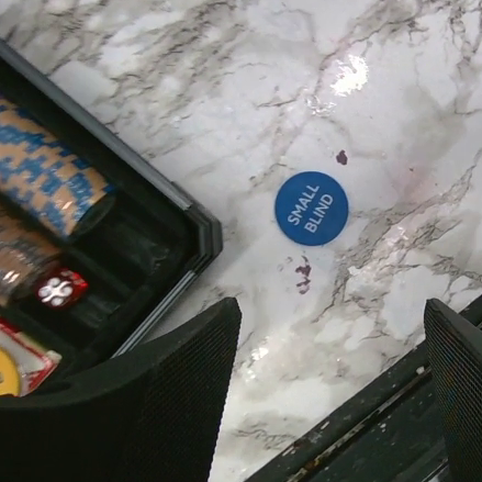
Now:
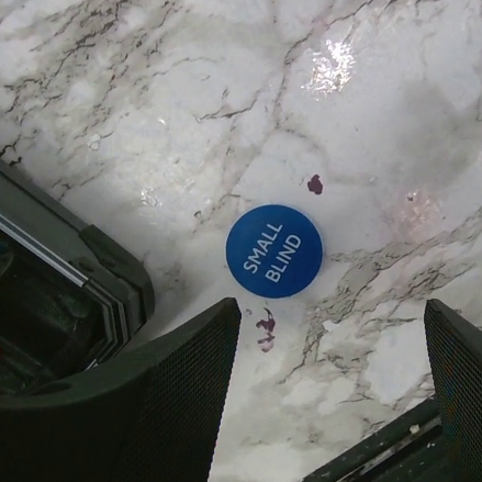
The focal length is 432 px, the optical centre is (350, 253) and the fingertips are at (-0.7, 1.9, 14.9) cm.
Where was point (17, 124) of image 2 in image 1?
[117, 107]
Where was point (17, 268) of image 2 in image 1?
[111, 215]
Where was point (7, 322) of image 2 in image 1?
[104, 257]
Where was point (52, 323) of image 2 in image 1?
[136, 262]
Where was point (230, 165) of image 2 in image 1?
[278, 141]
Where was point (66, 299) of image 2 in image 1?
[147, 244]
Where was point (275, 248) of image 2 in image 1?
[313, 205]
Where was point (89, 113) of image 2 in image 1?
[173, 100]
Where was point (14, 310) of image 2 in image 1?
[109, 249]
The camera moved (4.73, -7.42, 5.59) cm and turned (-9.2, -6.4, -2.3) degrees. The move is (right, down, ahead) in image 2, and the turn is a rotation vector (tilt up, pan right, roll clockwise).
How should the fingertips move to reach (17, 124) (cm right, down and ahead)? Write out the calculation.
Same point in image 1: (117, 107)
Lens distortion: small
With the camera's turn undone = (117, 107) rotated by (9.2, 6.4, 2.3) degrees = (170, 26)
Shift in x = 170 − 17 = 153 px
Pixels from centre = 170 − 350 = -180 px
Depth = (focal length × move right − pixels from centre × move ahead) ÷ shift = (432 × 4.73 − (-180) × 5.59) ÷ 153 = (2043.36 − (-1006.2)) ÷ 153 = 3049.56 ÷ 153 = 19.9 cm
Right of the camera ≈ -15.6 cm
Down from the camera ≈ -6.0 cm
From the fingertips = (right, down, depth) − fingertips = (-15.6, -6.0, 19.9) − (-0.7, 1.9, 14.9) = (-14.9, -7.9, 5.0) cm
Is that point where the fingertips would close? no
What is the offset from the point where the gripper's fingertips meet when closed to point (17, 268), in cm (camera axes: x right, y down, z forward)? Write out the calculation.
Same point in image 1: (111, 215)
Lens distortion: small
With the camera's turn undone = (111, 215) rotated by (9.2, 6.4, 2.3) degrees = (168, 139)
Shift in x = 168 − 17 = 151 px
Pixels from centre = 168 − 350 = -182 px
Depth = (focal length × move right − pixels from centre × move ahead) ÷ shift = (432 × 4.73 − (-182) × 5.59) ÷ 151 = (2043.36 − (-1017.38)) ÷ 151 = 3060.74 ÷ 151 = 20.3 cm
Right of the camera ≈ -15.9 cm
Down from the camera ≈ 0.7 cm
From the fingertips = (right, down, depth) − fingertips = (-15.9, 0.7, 20.3) − (-0.7, 1.9, 14.9) = (-15.2, -1.2, 5.4) cm
Is that point where the fingertips would close? no
